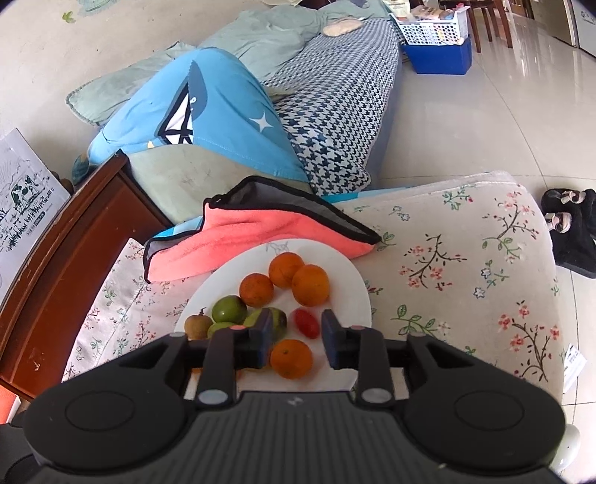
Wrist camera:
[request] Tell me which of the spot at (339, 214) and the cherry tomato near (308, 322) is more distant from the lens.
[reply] the spot at (339, 214)
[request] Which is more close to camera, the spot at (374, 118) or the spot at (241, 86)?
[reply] the spot at (241, 86)
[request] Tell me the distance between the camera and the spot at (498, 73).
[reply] 95.8cm
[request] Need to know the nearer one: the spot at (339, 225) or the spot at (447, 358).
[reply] the spot at (447, 358)
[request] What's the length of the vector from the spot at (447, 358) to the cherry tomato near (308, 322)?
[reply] 14.2cm
